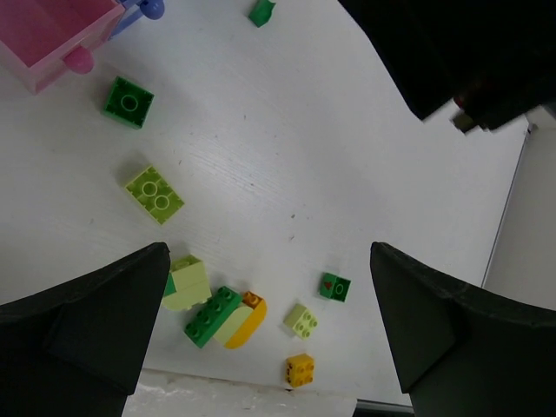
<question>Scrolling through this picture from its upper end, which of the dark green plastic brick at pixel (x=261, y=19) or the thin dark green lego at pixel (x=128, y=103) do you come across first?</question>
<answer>the dark green plastic brick</answer>
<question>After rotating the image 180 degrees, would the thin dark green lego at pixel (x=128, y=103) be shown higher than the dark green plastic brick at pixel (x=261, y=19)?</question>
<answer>yes</answer>
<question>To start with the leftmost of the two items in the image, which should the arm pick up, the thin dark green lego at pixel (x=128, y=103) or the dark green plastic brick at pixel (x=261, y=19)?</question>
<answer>the thin dark green lego</answer>
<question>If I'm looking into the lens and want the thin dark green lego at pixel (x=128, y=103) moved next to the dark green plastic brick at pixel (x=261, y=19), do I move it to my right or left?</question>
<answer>left</answer>
